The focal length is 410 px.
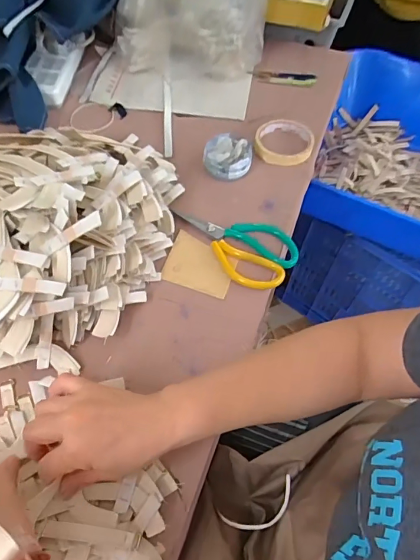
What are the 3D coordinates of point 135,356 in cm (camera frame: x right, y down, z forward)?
(-9.0, 9.7, 47.1)

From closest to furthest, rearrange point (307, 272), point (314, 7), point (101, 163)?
1. point (101, 163)
2. point (314, 7)
3. point (307, 272)

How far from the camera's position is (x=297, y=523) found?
37.0cm

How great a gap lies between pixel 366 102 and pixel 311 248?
0.39 m

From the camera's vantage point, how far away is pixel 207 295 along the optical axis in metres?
0.53

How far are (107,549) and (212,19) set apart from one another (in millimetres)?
738

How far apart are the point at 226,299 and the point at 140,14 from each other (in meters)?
0.55

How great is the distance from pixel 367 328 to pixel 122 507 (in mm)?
279

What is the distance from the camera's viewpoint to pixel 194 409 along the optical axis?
0.33 m

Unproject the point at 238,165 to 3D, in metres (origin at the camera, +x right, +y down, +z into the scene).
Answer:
(0.035, -0.151, 0.642)

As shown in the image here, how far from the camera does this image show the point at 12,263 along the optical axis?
1.316ft

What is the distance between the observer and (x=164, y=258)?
0.57 m

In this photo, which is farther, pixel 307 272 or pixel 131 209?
pixel 307 272

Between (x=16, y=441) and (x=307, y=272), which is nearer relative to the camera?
(x=16, y=441)

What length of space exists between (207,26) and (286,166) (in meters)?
0.25

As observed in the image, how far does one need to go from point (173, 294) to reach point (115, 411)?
0.748 feet

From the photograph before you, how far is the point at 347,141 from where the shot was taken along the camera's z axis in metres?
1.18

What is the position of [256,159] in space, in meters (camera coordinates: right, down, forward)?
(0.065, -0.171, 0.691)

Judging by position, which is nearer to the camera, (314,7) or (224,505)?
(224,505)

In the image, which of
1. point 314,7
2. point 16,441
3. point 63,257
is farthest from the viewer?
point 314,7

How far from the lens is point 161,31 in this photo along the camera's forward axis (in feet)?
2.60

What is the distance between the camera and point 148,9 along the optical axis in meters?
0.78

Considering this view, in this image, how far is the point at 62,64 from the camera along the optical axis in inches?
30.50
